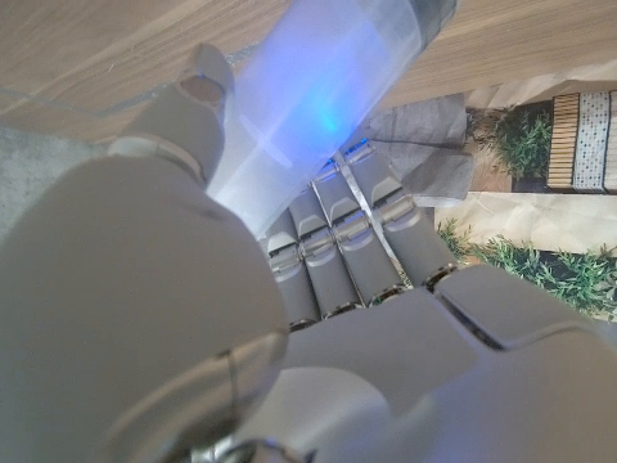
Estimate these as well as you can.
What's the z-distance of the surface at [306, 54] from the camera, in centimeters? Roughly 10.2 centimeters.
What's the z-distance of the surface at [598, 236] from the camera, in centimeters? Roughly 34.6 centimeters.
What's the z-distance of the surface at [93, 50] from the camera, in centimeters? Roughly 35.2 centimeters.
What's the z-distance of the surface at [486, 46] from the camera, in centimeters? Roughly 32.1 centimeters.
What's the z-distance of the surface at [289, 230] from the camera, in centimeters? Roughly 12.7 centimeters.
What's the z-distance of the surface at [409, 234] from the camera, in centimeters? Roughly 10.2 centimeters.
